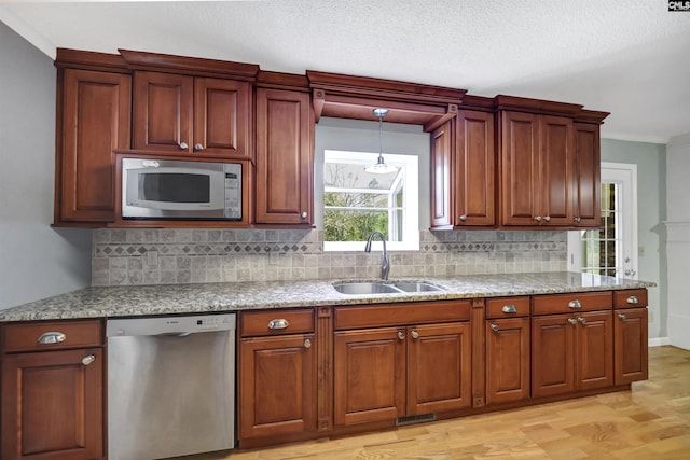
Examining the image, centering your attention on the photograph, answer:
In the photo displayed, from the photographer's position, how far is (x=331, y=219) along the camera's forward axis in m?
2.82

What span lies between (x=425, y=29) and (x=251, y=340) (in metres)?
1.96

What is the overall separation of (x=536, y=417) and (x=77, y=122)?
3516 millimetres

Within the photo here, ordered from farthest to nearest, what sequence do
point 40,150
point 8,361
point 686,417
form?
point 686,417, point 40,150, point 8,361

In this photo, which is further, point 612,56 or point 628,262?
point 628,262

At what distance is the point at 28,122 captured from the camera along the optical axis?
177 cm

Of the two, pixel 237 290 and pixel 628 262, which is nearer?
pixel 237 290

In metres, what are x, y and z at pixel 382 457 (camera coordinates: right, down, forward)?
(0.21, 1.28, 1.84)

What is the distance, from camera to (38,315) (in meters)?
1.57

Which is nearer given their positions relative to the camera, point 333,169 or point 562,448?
point 562,448

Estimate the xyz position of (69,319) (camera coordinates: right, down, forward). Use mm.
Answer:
(-1359, 441, 1613)

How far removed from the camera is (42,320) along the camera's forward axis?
5.20ft

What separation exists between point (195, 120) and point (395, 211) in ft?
5.80

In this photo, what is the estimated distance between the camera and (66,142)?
6.46 ft

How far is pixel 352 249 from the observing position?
276 cm

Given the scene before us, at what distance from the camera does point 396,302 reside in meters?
2.02

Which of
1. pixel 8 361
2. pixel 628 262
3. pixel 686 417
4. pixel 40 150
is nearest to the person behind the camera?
pixel 8 361

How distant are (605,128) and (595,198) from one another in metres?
1.06

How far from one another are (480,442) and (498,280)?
119cm

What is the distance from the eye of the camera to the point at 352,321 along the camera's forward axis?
1.97 metres

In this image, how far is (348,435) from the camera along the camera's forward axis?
6.64 feet

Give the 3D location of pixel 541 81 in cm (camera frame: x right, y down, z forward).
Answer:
(143, -108, 238)

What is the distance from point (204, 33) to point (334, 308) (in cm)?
172
